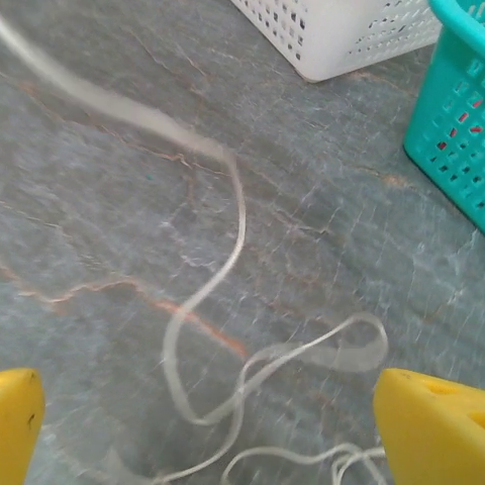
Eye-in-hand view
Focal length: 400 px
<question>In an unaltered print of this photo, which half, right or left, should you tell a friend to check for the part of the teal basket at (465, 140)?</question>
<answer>right</answer>
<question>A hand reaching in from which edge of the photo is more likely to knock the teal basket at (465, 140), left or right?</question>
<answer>right</answer>
